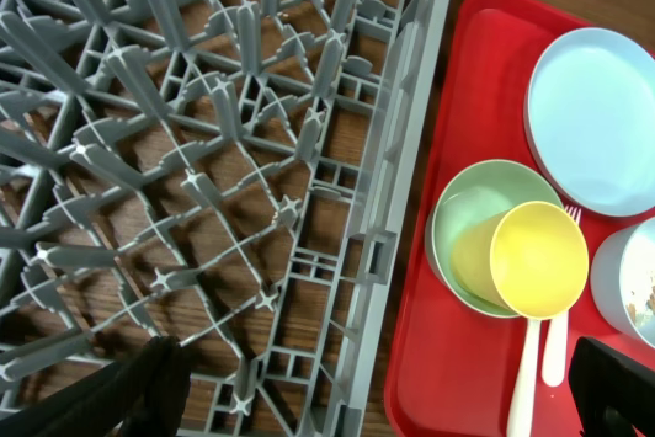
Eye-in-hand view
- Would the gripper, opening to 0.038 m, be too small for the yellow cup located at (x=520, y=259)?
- Yep
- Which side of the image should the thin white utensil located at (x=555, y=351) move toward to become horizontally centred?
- Left
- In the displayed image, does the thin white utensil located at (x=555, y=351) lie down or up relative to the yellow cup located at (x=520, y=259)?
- Down
